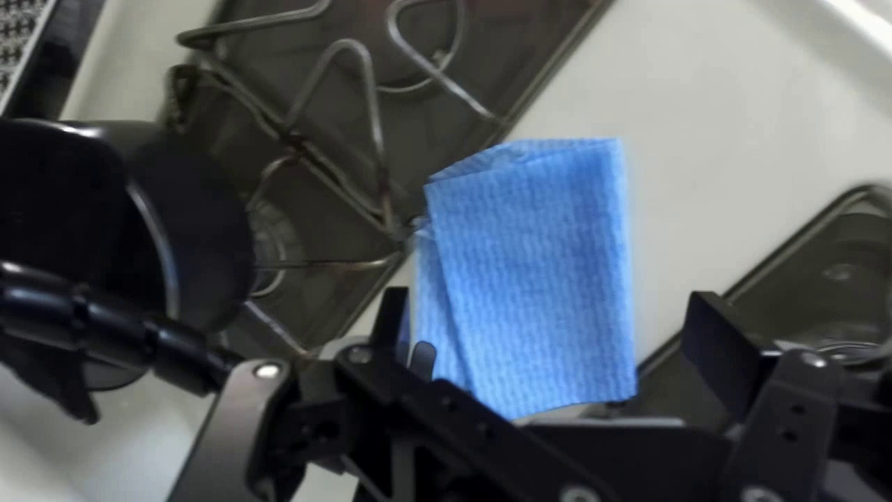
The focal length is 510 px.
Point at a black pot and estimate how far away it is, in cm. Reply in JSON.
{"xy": [122, 208], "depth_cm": 25.1}
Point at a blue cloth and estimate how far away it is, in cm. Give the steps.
Pixel: (525, 277)
Edge pixels: (514, 142), (528, 413)
Apparent span = sqrt((528 - 514)^2 + (413 - 142)^2) = 271 px
Real span: about 17.8 cm
Distance = focal length * real span / apparent span = 510 * 17.8 / 271 = 33.5 cm
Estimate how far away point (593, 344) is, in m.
0.34
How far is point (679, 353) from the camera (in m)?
0.34
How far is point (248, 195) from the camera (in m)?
0.41
